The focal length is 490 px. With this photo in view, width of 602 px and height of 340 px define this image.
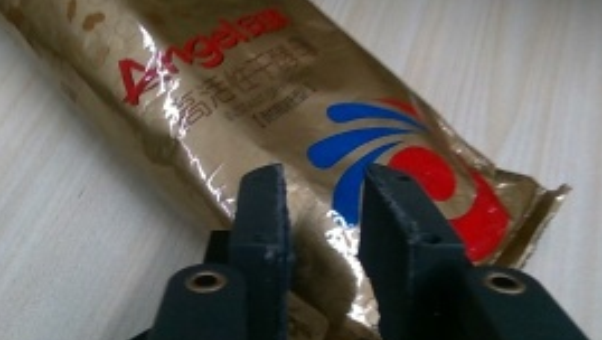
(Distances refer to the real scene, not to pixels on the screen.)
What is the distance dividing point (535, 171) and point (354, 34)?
0.082 metres

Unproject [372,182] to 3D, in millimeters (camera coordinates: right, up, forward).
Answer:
(13, -2, 93)

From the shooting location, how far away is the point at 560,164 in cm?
17.5

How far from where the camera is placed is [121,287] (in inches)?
4.99

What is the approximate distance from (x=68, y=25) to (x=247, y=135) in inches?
2.05

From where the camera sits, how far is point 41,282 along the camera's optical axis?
0.123 meters

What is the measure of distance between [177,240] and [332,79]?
6.3 centimetres

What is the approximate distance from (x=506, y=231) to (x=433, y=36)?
97 millimetres

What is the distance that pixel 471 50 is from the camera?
0.636 ft

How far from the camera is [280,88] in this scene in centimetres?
12.4

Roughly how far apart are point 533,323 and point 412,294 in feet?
0.059

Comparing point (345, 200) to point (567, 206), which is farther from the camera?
point (567, 206)

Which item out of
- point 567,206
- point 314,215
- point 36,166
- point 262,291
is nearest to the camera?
point 262,291

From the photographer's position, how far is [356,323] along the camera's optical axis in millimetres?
93

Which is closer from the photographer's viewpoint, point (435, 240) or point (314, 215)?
point (435, 240)

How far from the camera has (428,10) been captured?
20.1 cm

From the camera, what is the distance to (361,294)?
95 millimetres

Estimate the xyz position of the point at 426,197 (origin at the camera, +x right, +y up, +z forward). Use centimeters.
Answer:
(2.2, -0.5, 8.8)

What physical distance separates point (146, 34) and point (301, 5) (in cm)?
6.9

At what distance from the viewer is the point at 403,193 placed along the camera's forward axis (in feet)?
0.291

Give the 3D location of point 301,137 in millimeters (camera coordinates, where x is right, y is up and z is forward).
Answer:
(0, 8, 113)

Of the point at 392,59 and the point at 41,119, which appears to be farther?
the point at 392,59

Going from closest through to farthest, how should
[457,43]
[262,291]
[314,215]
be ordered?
[262,291]
[314,215]
[457,43]
